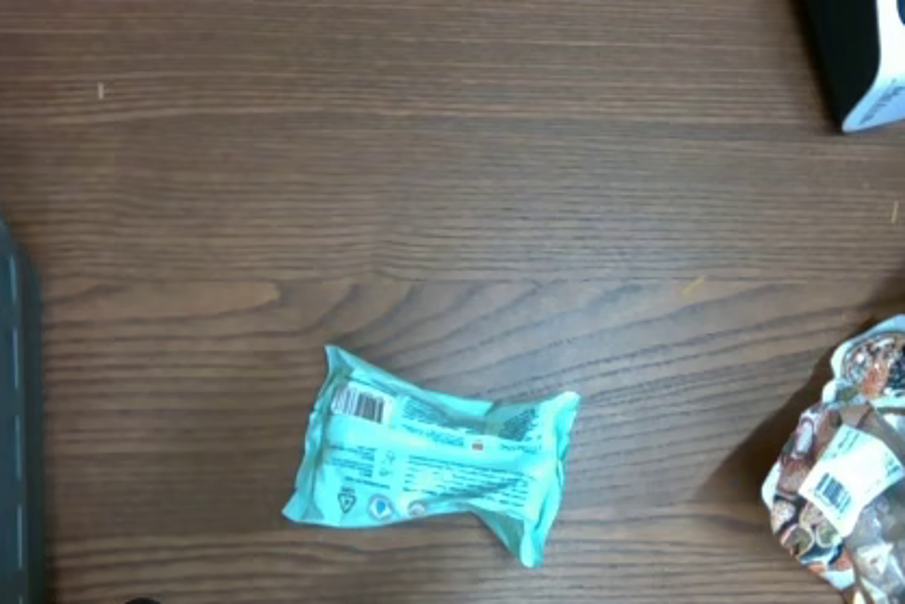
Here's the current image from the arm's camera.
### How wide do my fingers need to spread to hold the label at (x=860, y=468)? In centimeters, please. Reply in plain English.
Probably around 3.5cm.

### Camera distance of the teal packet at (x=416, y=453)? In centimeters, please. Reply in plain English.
Its depth is about 32.6cm.

